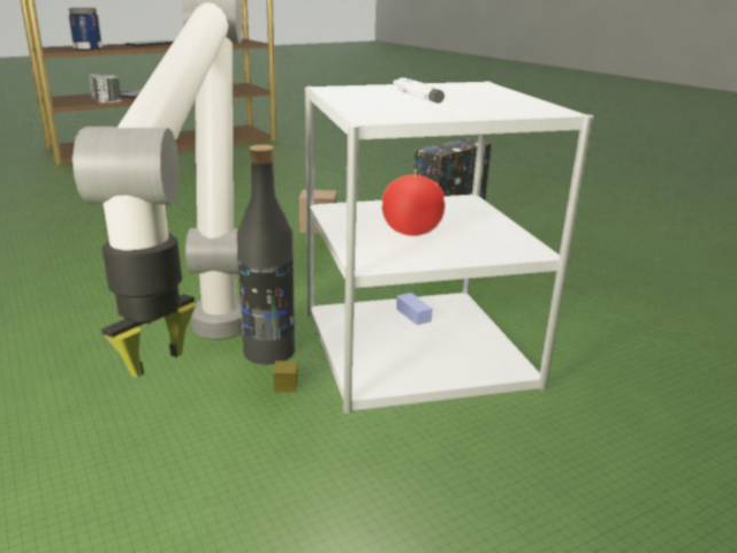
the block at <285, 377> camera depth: 84.4 centimeters.
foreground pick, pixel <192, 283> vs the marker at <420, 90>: The marker at <420, 90>.
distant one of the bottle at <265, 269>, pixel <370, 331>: Pixel <370, 331>.
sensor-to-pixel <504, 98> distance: 84.2 centimeters.
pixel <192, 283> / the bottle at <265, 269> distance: 34.5 centimeters.
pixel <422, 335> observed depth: 97.5 centimeters.
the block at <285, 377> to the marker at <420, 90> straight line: 40.4 centimeters.
